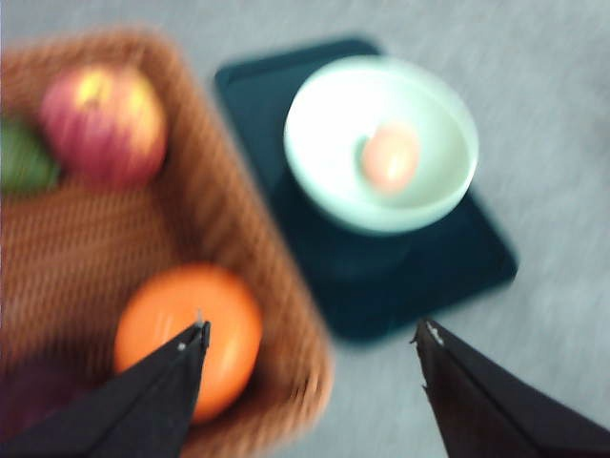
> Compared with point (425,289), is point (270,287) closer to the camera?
Yes.
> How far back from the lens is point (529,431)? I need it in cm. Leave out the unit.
7.4
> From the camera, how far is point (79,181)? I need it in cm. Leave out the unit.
30.9
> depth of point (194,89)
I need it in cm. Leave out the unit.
29.3
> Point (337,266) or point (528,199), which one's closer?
point (337,266)
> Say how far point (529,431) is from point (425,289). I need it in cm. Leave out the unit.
25.7
